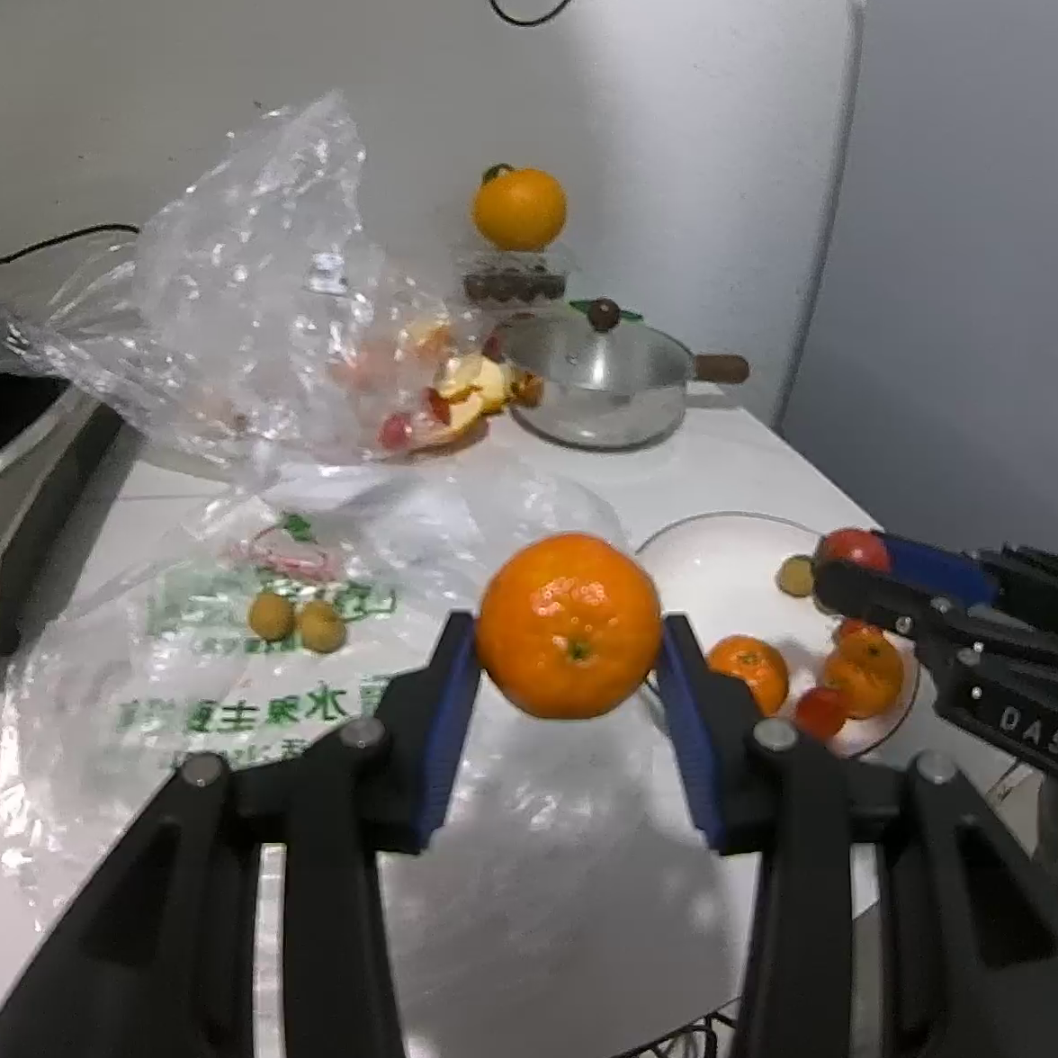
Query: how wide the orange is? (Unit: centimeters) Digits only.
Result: 3.9
